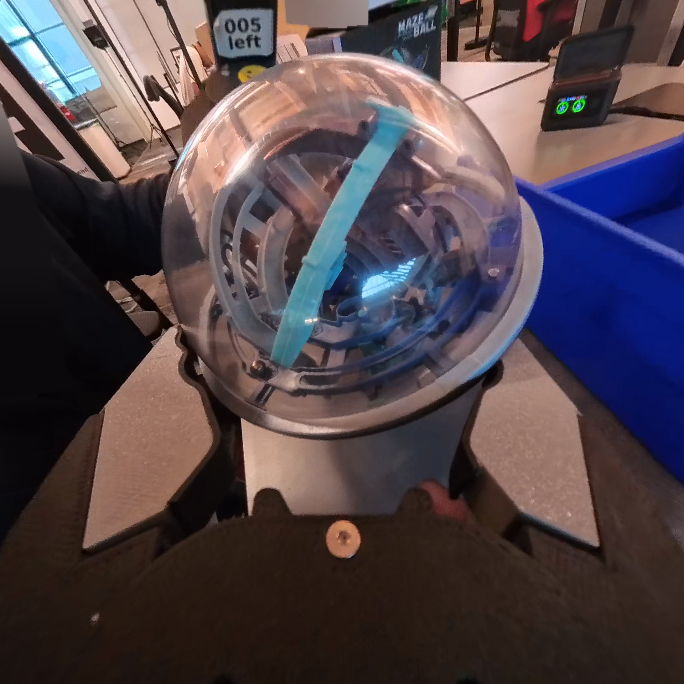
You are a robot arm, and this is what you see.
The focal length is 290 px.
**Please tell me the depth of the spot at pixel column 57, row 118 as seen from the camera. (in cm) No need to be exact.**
roughly 53 cm

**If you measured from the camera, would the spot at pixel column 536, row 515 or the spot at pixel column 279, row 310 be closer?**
the spot at pixel column 536, row 515

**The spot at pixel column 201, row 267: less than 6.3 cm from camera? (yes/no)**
no

